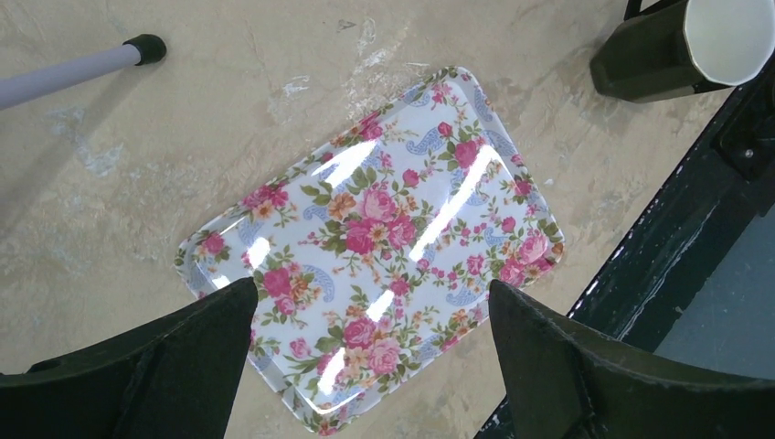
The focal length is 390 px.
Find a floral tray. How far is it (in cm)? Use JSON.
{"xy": [372, 240], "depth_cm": 34.8}
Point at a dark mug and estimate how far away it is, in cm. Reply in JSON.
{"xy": [687, 48], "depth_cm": 27.5}
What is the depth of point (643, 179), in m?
0.409
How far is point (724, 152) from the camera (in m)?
0.416
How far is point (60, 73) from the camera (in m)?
0.227
